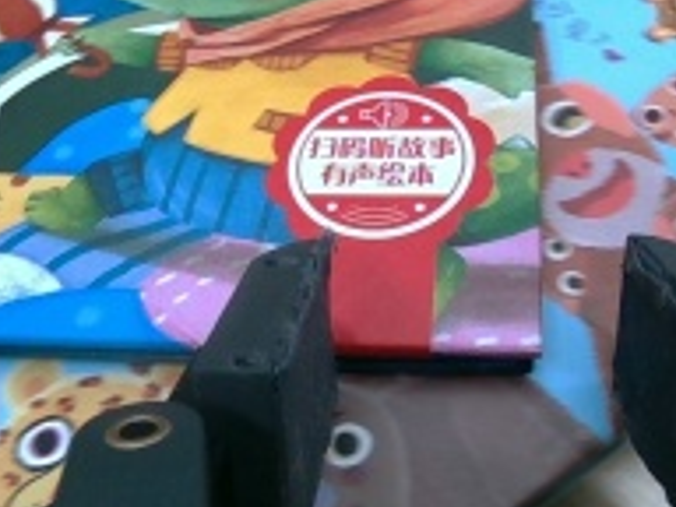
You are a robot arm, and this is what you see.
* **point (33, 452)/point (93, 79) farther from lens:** point (93, 79)
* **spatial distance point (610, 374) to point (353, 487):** 4.0 centimetres
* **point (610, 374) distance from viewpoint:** 10.7 centimetres
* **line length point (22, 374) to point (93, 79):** 5.8 centimetres
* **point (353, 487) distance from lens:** 10.5 centimetres
